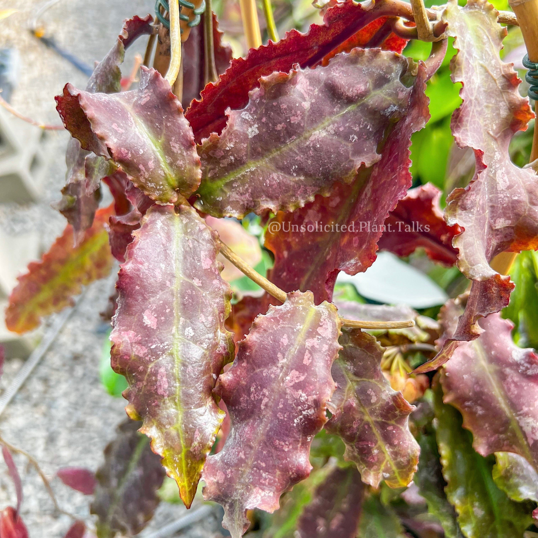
[request] Camera-to-orange tinted leaf at (60, 275) range, in inches?
[reply] 11.8 inches
